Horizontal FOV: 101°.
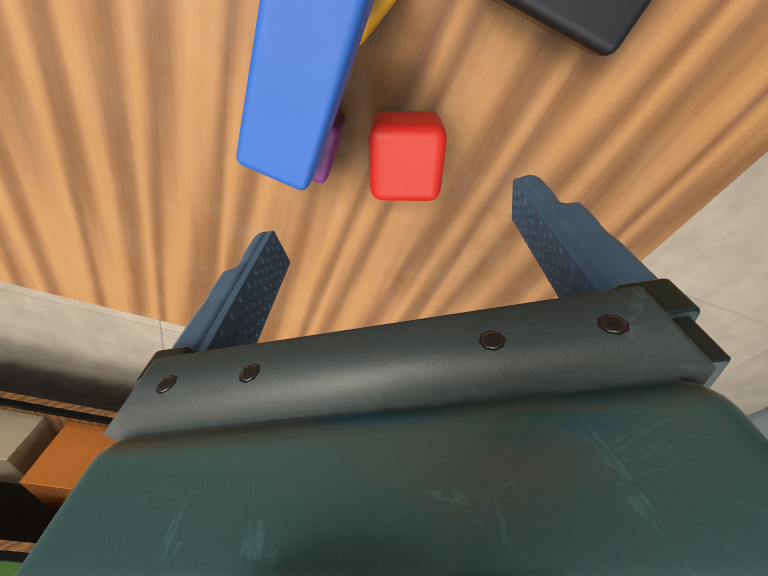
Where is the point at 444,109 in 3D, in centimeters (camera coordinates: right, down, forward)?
(5.2, -15.4, 27.1)

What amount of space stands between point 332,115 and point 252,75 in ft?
0.155

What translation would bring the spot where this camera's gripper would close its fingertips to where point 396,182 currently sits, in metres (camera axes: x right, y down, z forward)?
(0.007, -0.055, 0.104)

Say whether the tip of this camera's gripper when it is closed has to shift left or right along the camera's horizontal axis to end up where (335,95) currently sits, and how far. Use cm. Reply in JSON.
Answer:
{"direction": "left", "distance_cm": 3.1}

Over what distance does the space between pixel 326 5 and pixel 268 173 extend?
9.7 centimetres

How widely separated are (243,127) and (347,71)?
0.234 feet

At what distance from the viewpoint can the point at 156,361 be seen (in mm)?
78

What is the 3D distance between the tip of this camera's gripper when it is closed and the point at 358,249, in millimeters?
223

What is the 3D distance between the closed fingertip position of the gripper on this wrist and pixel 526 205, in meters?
0.059

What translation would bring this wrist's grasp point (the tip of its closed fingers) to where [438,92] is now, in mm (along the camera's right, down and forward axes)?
(43, -133, 114)

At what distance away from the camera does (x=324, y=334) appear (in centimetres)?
7.1

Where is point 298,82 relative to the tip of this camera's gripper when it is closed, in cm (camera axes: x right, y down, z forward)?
(-5.1, -8.5, 2.7)

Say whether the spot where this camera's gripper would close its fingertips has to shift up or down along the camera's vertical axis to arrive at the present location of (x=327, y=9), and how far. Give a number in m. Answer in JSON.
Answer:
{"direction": "up", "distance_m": 0.108}

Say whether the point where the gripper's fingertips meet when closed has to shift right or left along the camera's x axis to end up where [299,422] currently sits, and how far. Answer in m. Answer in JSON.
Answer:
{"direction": "left", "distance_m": 0.018}

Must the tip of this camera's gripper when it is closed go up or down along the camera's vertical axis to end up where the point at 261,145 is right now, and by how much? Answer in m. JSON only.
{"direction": "up", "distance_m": 0.060}

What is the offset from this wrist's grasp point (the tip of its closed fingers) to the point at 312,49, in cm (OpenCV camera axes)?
(-4.1, -9.6, 1.7)

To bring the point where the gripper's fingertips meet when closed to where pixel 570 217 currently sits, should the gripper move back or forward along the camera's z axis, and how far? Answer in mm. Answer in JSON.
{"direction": "back", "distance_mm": 47}

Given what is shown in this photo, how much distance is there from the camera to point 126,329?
66.89 inches

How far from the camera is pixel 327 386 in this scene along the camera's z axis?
0.197 ft

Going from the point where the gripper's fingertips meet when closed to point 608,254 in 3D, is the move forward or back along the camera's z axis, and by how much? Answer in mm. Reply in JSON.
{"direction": "back", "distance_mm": 64}
